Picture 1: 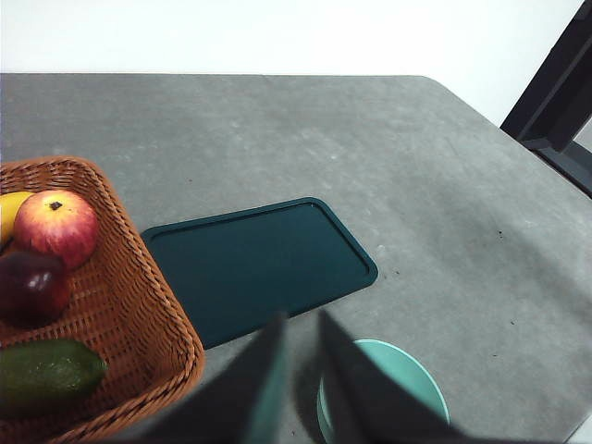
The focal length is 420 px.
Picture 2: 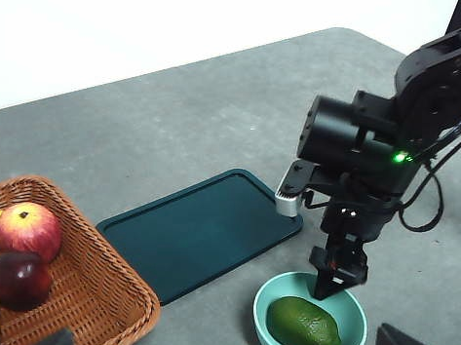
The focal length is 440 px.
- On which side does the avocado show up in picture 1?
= left
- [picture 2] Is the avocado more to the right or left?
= right
